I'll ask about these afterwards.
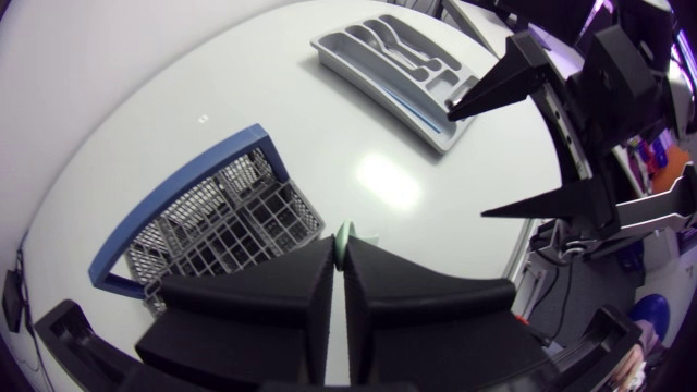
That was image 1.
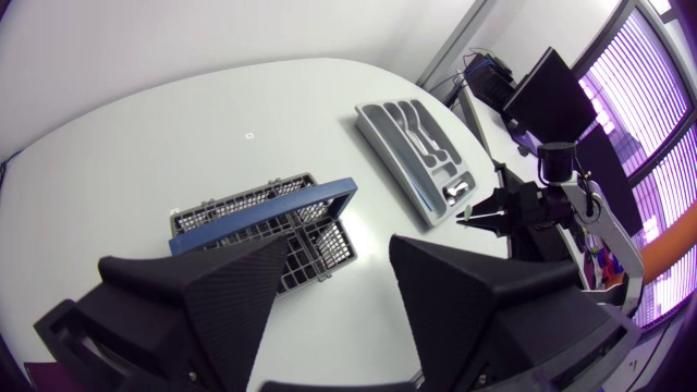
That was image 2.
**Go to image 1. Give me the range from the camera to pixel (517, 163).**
~17.9 inches

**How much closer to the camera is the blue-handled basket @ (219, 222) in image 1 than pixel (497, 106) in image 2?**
38.3 inches

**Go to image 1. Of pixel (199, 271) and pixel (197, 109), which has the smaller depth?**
Pixel (199, 271)

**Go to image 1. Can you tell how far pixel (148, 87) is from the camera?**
~18.2 inches

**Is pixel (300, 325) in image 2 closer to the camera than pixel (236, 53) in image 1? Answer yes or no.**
Yes

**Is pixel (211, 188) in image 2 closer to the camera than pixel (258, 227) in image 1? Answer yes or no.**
No

